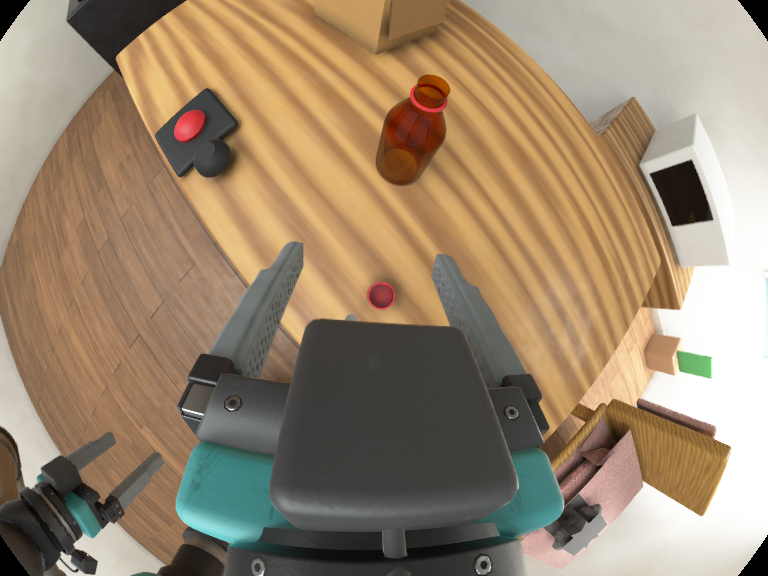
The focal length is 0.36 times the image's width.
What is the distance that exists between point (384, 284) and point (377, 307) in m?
0.030

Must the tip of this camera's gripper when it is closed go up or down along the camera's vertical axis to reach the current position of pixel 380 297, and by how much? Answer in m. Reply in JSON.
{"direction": "down", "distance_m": 0.029}

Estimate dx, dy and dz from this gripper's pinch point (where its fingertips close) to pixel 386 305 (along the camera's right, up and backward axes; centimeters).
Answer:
(1.2, -3.9, -17.6)

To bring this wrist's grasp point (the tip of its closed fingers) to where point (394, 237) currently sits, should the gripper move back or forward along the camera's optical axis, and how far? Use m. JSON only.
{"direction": "forward", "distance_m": 0.180}

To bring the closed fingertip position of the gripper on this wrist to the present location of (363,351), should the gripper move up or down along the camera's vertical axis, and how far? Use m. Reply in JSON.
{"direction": "down", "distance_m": 0.028}

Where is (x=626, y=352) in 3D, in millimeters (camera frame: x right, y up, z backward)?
(1678, -446, -1344)

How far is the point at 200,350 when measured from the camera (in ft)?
3.395

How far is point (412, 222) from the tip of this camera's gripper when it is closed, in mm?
201

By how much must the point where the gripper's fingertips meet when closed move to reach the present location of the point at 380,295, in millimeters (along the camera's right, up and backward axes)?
(5, -27, -177)

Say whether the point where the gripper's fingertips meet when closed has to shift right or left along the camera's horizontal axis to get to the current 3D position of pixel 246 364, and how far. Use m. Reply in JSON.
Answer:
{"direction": "left", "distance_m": 0.035}

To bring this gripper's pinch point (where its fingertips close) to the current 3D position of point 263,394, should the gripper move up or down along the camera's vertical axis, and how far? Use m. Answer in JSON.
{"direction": "down", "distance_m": 0.042}

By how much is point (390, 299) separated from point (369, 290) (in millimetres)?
33

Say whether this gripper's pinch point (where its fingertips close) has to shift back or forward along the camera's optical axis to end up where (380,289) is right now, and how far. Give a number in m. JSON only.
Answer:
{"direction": "forward", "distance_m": 0.177}

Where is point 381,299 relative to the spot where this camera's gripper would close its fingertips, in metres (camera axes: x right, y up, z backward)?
(0.006, -0.032, -0.177)

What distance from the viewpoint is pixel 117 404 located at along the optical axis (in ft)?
3.125

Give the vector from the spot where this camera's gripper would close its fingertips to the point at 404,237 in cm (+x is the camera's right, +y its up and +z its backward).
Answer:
(3.5, 4.8, -18.2)

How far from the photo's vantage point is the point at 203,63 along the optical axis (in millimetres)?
302

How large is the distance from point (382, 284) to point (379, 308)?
0.107 ft

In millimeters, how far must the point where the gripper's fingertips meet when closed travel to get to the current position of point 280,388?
117

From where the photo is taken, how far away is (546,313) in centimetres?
37.9
